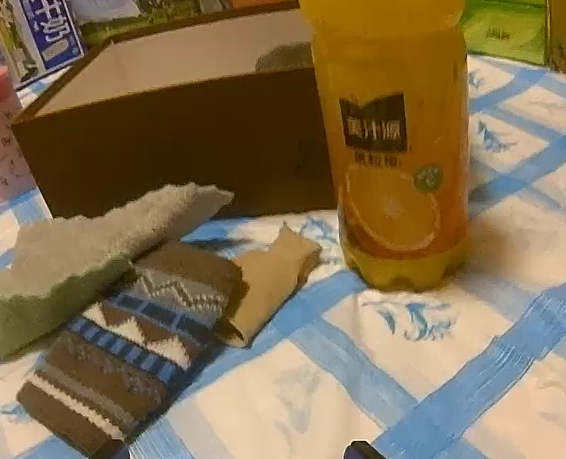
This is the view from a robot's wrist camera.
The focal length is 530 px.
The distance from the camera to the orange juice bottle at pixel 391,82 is 0.26 m.
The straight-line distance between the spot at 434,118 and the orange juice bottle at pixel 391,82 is 0.03 m.
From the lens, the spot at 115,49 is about 0.58 m away.
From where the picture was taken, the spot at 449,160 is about 0.29 m away.
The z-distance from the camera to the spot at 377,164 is 0.29 m.
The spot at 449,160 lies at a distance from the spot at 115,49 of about 0.44 m.
